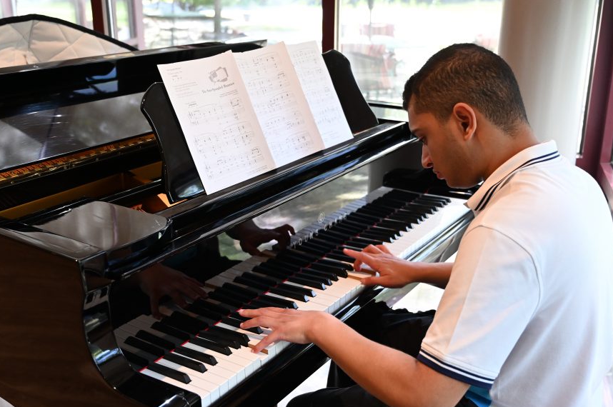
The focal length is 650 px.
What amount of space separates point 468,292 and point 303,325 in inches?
17.5

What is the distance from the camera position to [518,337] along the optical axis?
3.80 feet

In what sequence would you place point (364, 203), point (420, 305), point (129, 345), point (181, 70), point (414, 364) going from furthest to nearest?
point (420, 305) > point (364, 203) > point (181, 70) > point (129, 345) > point (414, 364)

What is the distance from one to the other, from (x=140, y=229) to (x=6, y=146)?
0.76 metres

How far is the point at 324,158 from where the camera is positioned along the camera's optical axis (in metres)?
2.07

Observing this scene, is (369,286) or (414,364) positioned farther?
(369,286)

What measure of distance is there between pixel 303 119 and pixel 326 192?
0.80 ft

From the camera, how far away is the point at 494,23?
3554mm

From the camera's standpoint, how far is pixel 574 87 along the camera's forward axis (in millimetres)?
2677

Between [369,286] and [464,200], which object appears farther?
[464,200]

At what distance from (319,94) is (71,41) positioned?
1.60 metres

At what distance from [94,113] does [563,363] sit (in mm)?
1656

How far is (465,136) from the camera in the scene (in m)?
1.29

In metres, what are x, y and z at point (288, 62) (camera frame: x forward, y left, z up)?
(2.06, 0.06, 0.44)

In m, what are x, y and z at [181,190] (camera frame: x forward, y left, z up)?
(1.68, 0.32, 0.03)

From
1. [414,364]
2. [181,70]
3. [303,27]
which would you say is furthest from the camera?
[303,27]

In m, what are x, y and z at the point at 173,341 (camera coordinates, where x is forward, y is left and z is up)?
(1.51, 0.31, -0.32)

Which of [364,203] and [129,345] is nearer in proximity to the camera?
[129,345]

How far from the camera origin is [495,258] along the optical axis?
3.62ft

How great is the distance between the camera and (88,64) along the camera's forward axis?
2.08m

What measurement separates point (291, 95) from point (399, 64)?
2059 millimetres

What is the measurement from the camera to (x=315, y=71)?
7.21 ft

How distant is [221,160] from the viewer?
5.73ft
